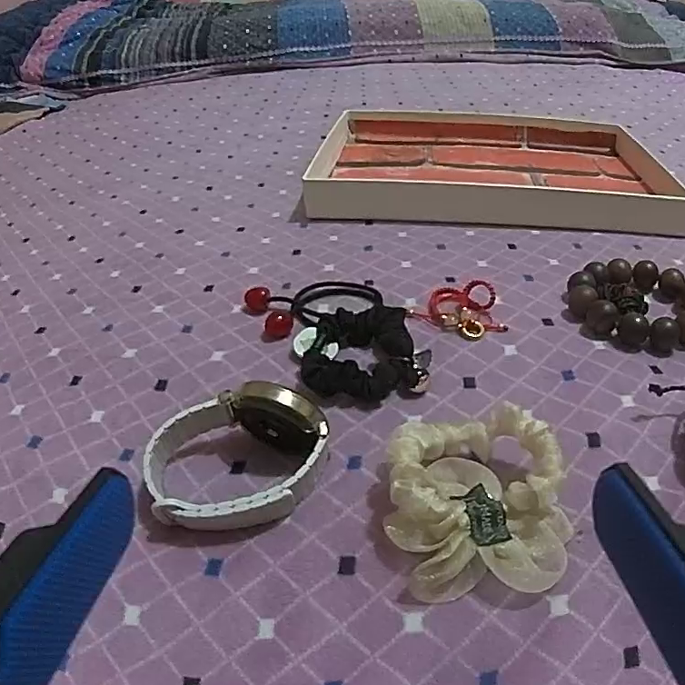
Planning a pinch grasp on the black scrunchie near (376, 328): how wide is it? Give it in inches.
2.2 inches
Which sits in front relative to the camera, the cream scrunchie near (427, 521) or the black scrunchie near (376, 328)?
the cream scrunchie
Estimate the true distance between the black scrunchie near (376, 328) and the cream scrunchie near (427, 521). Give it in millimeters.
129 millimeters
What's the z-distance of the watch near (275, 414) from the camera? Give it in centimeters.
22.5 centimeters
